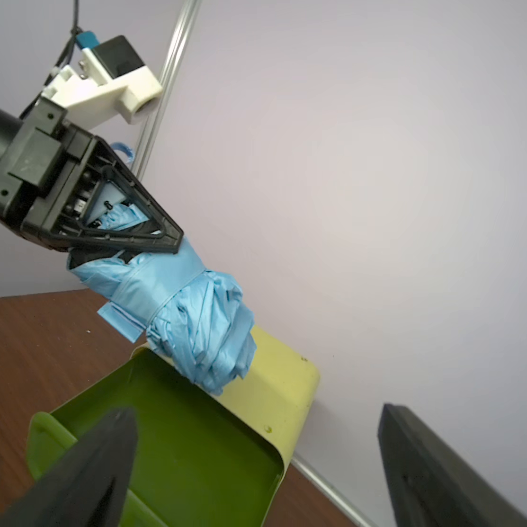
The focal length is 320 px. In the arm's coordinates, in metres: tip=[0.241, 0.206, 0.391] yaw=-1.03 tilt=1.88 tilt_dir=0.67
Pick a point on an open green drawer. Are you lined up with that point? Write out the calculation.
Open green drawer: pixel (185, 441)
Spot straight below the gripper: below the picture
Offset right in the picture ≈ 0.014 m
Offset up in the picture ≈ 0.240 m
Picture right, in the arm's axes = (cos(yaw), sin(yaw)) = (cos(-1.03), sin(-1.03)) = (0.515, -0.857)
Picture up, in the arm's axes = (-sin(yaw), cos(yaw)) = (0.857, 0.515)
Move = offset right × picture right + offset up × picture up = 0.014 × (0.515, -0.857) + 0.240 × (0.857, 0.515) = (0.213, 0.112) m
New position = tip + move = (0.241, 0.206) + (0.213, 0.112) = (0.454, 0.318) m
Distance to move = √(0.213² + 0.112²) = 0.241 m
Lined up (within 0.02 m)? 0.241 ≥ 0.02, so no
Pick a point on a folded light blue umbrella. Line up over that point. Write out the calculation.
Folded light blue umbrella: pixel (199, 322)
Spot straight below the gripper: below the picture
Offset right in the picture ≈ -0.020 m
Offset up in the picture ≈ 0.120 m
Picture right, in the arm's axes = (cos(yaw), sin(yaw)) = (cos(-1.03), sin(-1.03)) = (0.515, -0.857)
Picture up, in the arm's axes = (-sin(yaw), cos(yaw)) = (0.857, 0.515)
Move = offset right × picture right + offset up × picture up = -0.020 × (0.515, -0.857) + 0.120 × (0.857, 0.515) = (0.093, 0.079) m
New position = tip + move = (0.241, 0.206) + (0.093, 0.079) = (0.334, 0.285) m
Distance to move = √(0.093² + 0.079²) = 0.122 m
Already lined up (within 0.02 m)? 0.122 ≥ 0.02, so no
